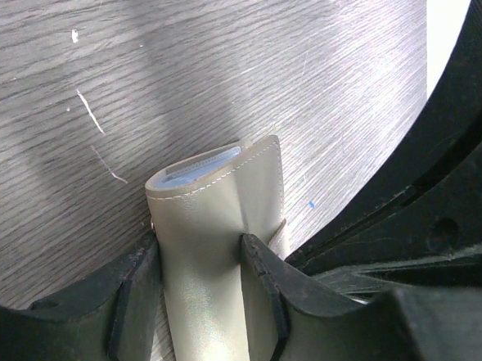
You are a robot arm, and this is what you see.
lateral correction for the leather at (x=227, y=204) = 1 centimeter right.
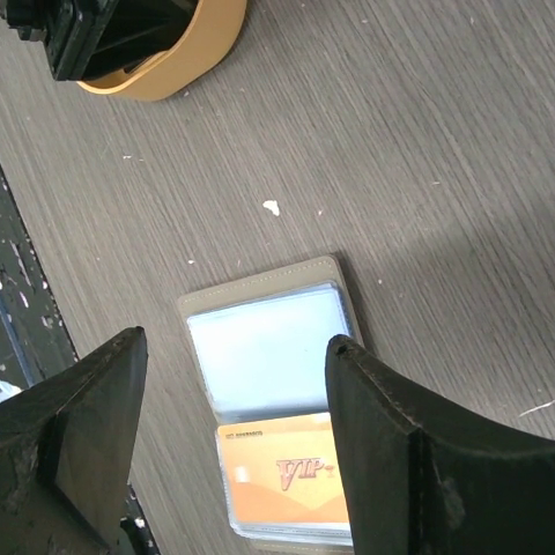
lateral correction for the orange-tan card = 2 centimeters right.
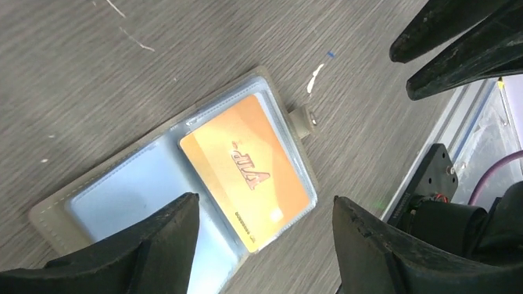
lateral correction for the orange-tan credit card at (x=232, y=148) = 2 centimeters left.
